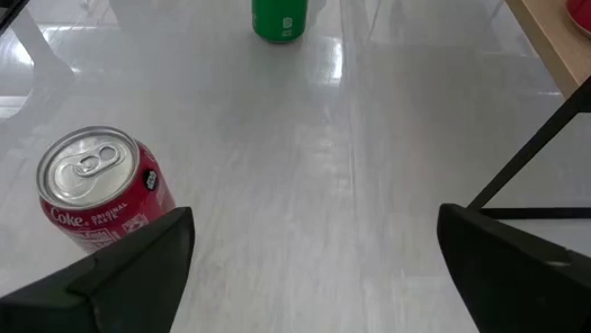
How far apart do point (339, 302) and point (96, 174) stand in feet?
0.651

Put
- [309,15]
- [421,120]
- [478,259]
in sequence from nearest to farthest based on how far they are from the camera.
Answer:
[478,259] < [421,120] < [309,15]

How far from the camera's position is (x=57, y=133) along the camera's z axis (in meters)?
0.361

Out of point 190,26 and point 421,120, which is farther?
point 190,26

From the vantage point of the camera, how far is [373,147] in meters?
0.373

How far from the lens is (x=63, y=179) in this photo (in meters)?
0.190

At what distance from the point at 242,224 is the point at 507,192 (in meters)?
0.250

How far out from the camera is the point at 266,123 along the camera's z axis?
0.383 meters

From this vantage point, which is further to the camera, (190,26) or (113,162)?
(190,26)

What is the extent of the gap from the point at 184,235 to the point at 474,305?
0.076 m

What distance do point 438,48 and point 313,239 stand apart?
1.010 ft

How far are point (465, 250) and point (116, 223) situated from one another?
0.559 ft

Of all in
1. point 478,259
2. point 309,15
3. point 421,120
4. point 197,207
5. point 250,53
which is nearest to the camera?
point 478,259

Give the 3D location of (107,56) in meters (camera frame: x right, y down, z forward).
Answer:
(-0.225, -0.131, 0.426)

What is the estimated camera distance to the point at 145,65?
421 millimetres

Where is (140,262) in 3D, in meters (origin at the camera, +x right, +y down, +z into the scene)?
(-0.032, 0.020, 0.073)

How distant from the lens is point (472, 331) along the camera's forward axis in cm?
28.1

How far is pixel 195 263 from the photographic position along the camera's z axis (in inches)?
11.68

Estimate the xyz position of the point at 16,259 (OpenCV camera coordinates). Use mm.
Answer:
(-229, 76, 289)

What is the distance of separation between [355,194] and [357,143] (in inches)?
2.35

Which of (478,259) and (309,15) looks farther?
(309,15)

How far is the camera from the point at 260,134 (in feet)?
1.227

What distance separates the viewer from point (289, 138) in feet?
1.225
